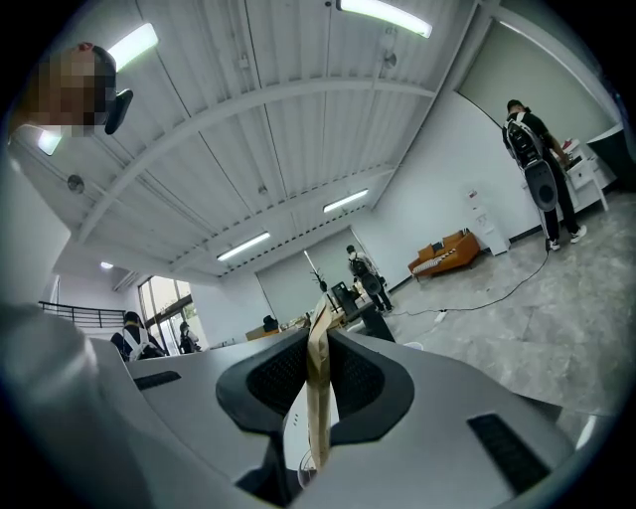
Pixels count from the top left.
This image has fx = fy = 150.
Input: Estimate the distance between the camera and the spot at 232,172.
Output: 5.5 feet
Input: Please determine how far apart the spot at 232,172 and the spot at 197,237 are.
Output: 4.8 feet
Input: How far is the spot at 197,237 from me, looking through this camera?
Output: 7.6 feet
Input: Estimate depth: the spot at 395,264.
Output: 14.7 feet
